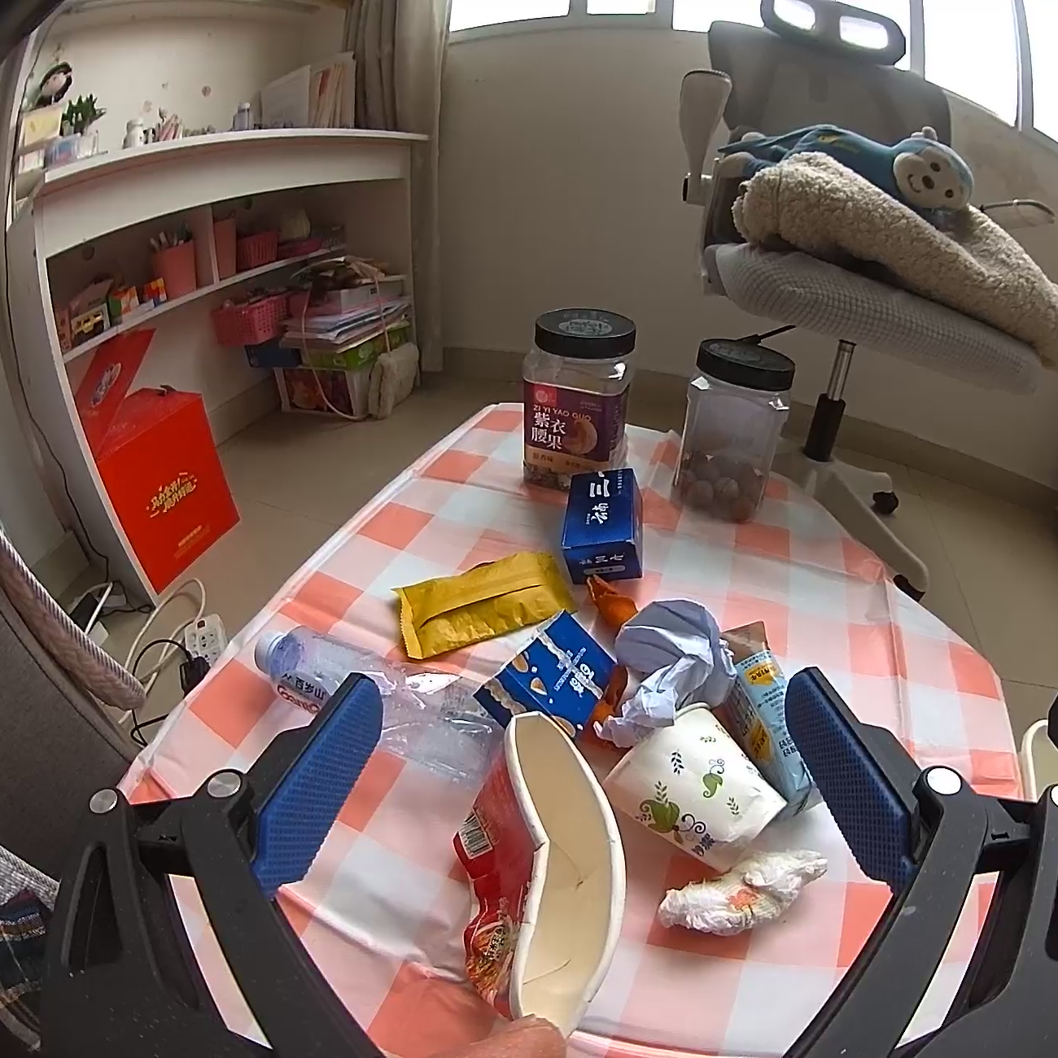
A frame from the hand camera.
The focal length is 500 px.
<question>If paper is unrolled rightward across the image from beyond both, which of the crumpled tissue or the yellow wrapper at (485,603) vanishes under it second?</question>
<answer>The crumpled tissue</answer>
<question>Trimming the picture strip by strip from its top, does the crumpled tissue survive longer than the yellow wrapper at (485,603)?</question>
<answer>Yes</answer>
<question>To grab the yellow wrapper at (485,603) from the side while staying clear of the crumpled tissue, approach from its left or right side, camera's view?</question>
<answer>Left</answer>
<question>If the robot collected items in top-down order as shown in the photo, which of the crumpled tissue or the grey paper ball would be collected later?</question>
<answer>The crumpled tissue</answer>
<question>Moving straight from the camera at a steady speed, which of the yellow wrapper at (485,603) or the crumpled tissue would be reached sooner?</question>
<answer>The crumpled tissue</answer>
